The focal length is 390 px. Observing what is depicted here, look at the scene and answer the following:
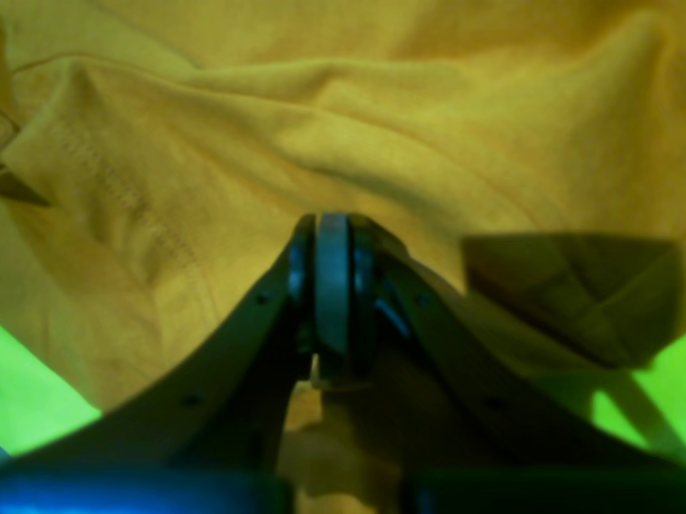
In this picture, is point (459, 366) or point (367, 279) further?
point (367, 279)

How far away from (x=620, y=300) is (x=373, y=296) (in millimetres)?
68

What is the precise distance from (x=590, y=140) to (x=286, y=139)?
0.09 metres

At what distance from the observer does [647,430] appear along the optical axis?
0.11m

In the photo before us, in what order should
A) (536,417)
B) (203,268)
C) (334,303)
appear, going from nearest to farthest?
(536,417) < (334,303) < (203,268)

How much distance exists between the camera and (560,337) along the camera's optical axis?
10.8 centimetres

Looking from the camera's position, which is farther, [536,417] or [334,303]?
[334,303]

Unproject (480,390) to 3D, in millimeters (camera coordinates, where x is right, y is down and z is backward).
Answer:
(21, 21, -60)

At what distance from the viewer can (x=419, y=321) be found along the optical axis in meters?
0.08

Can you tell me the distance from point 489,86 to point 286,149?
0.06m

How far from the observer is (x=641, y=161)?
0.324ft

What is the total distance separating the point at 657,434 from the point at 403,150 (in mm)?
108

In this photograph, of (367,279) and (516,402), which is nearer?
(516,402)

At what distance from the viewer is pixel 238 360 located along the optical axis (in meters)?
0.07

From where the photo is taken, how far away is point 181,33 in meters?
0.13

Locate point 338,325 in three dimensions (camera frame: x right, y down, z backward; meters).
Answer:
(-0.001, 0.016, -0.091)

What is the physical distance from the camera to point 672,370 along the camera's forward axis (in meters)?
0.11

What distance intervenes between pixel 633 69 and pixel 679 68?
0.01 m

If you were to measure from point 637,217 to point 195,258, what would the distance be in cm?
13.3

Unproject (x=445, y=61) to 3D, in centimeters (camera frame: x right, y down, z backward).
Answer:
(2.8, -5.4, -10.8)

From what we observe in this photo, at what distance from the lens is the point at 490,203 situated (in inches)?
4.20

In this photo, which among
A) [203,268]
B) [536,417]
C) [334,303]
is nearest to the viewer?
[536,417]

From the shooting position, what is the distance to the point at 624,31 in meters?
0.10
